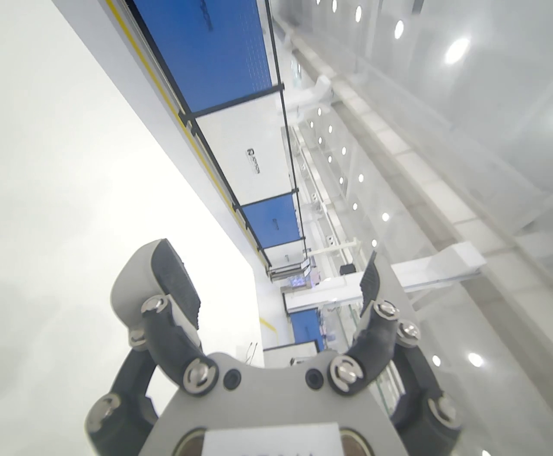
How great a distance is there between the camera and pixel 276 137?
91.87 inches

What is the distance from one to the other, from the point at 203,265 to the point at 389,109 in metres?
6.894

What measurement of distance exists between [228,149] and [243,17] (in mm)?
1122

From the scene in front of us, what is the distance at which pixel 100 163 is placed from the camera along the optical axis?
27.5cm

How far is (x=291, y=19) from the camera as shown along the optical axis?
709.7 centimetres

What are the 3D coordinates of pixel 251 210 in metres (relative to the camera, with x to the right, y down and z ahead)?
(-0.391, -0.512, 3.187)

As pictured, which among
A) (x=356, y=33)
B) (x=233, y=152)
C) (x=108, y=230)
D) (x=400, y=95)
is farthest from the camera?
(x=356, y=33)

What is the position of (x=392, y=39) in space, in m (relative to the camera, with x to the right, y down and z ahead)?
(2.920, -5.049, 4.703)

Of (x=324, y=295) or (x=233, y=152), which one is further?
(x=324, y=295)

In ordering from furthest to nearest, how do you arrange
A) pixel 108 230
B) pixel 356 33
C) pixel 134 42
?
pixel 356 33
pixel 134 42
pixel 108 230

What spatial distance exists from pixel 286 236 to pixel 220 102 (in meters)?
2.349

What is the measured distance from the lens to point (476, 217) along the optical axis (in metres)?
3.954

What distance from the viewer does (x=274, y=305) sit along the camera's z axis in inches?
163.73

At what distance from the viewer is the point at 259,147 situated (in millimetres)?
2405

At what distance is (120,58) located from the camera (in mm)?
1363

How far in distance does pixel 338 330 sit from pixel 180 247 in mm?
6339

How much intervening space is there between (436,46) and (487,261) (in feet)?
14.395

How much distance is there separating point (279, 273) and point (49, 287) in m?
4.331

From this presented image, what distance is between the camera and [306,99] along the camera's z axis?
6514 mm

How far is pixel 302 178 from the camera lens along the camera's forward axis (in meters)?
7.469

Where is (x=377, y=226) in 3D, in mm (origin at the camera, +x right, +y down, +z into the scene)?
(3108, -473, 5854)

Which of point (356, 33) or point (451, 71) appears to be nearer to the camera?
point (451, 71)

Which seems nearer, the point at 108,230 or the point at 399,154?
the point at 108,230
